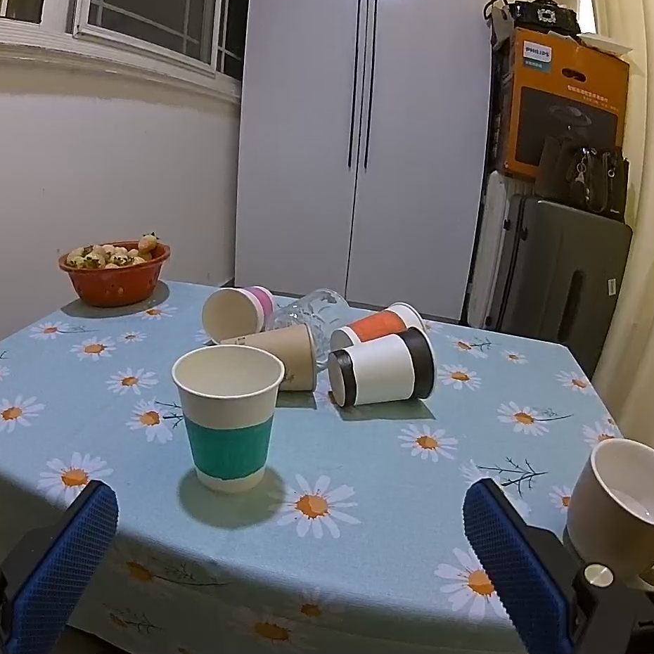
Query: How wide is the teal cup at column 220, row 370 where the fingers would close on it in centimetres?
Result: About 6.0cm.
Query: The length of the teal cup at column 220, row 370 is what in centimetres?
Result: About 10.5cm.
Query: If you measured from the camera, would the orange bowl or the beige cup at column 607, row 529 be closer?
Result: The beige cup.
